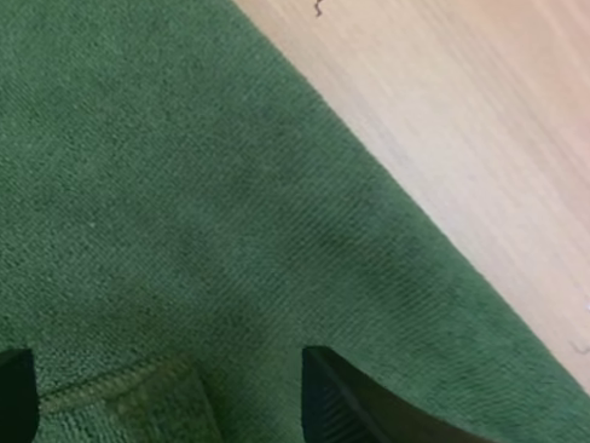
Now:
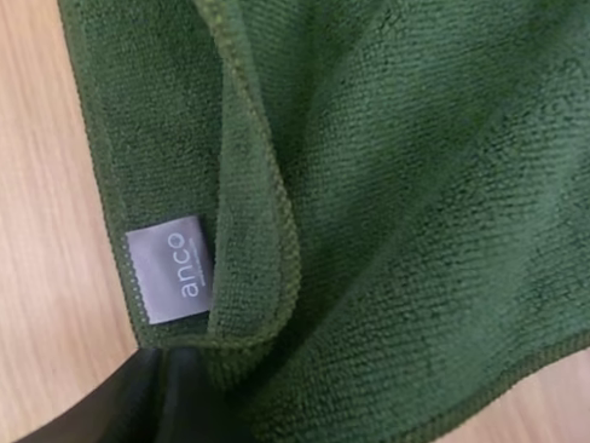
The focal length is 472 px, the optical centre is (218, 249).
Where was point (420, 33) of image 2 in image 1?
out of view
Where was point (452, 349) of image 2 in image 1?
out of view
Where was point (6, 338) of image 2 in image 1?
out of view
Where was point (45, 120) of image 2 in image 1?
out of view
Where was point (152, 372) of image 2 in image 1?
on the gripper
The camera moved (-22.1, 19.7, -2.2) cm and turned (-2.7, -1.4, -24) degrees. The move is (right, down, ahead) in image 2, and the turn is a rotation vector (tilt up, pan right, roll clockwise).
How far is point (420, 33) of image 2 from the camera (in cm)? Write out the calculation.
Same point in image 1: out of view, so can't triangulate
Depth by eye ≈ 17.8 cm
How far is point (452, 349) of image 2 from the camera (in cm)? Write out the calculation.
Same point in image 1: out of view, so can't triangulate
Depth by eye ≈ 14.9 cm
